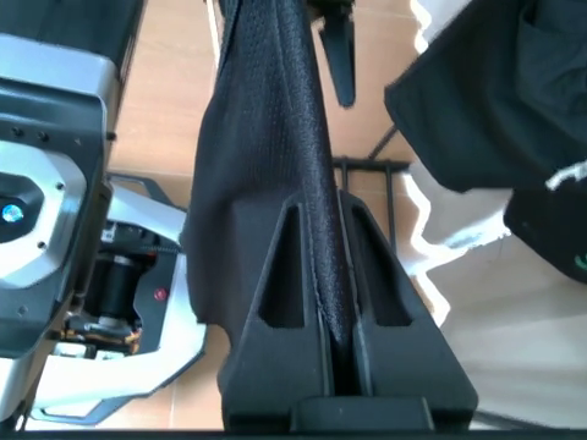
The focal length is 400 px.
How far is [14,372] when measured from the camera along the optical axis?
334 mm

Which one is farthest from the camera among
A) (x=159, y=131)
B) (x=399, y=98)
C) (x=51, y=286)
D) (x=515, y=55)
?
(x=159, y=131)

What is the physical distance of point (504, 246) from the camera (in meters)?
0.984

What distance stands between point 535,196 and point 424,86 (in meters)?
0.258

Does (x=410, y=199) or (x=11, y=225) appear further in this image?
(x=410, y=199)

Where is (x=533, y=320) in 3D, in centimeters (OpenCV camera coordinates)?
(53.7, 22.5, 87.0)

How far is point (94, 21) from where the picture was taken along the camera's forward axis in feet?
1.427

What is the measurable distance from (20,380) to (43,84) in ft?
0.948

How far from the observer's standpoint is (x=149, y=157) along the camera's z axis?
4.205 feet

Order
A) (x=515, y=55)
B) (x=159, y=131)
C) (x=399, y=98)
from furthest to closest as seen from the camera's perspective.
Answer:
(x=159, y=131) → (x=399, y=98) → (x=515, y=55)

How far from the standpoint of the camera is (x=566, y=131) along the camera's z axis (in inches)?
19.06

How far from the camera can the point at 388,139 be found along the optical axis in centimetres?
149.2

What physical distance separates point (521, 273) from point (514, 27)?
2.067 feet

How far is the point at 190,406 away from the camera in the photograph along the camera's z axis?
1097mm

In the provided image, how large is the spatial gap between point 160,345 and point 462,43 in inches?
33.53

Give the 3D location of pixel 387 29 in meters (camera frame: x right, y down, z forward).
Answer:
(0.410, -0.838, 1.719)

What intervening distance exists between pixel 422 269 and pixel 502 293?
15.09 inches

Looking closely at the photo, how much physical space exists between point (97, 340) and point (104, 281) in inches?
6.03

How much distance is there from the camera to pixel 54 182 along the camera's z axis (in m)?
0.388

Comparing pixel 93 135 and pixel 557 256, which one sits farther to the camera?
pixel 557 256

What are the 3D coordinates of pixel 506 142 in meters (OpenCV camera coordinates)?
(0.312, -0.114, 0.571)

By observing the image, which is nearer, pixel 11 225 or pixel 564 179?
pixel 11 225

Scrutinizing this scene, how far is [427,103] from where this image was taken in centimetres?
62.9
